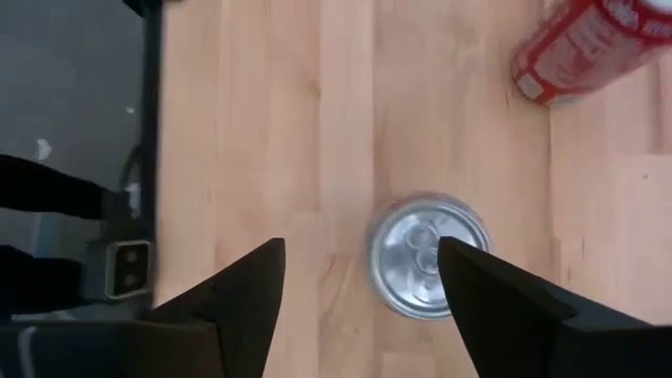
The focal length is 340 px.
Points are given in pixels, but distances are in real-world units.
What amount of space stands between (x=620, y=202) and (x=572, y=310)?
0.848 ft

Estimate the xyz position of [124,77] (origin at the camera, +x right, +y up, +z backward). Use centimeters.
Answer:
(-74.8, 41.0, -121.1)

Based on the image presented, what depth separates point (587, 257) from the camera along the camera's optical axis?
9.97 inches

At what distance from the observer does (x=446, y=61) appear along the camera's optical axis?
0.276m

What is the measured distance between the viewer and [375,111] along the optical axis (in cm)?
28.3

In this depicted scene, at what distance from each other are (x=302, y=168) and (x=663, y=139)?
27.4 centimetres

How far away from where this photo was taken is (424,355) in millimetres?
266

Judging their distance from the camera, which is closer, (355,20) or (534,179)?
(534,179)

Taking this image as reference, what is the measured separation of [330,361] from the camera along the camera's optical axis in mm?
276

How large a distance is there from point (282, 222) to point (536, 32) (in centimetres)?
23.2

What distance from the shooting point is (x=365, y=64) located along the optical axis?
0.286 m

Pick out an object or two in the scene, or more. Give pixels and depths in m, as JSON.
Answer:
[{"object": "silver can", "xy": [429, 255], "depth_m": 0.153}]

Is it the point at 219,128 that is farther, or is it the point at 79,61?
the point at 79,61

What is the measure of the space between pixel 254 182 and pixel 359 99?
114 millimetres

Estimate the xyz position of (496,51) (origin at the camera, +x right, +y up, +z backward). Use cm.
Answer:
(13.1, 11.2, -27.1)

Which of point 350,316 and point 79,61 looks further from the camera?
point 79,61

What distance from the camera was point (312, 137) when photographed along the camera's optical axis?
289mm

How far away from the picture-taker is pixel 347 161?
0.284m
